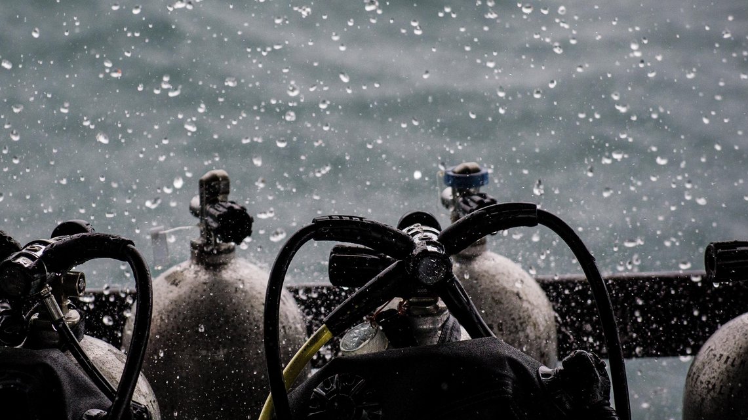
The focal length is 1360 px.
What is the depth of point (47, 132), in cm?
193.4
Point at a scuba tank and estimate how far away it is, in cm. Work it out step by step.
Pixel: (499, 275)
Opposite edges: (448, 170), (544, 363)
Apparent size = sqrt((544 - 448)^2 + (363 - 170)^2) = 216 px
Actual size: about 22.8 cm
Distance from the camera = focal length * actual size / apparent size = 1360 * 22.8 / 216 = 143.6 cm
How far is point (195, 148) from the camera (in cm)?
194.4
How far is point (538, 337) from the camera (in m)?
1.436
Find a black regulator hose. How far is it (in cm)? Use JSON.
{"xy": [594, 280], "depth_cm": 111.2}
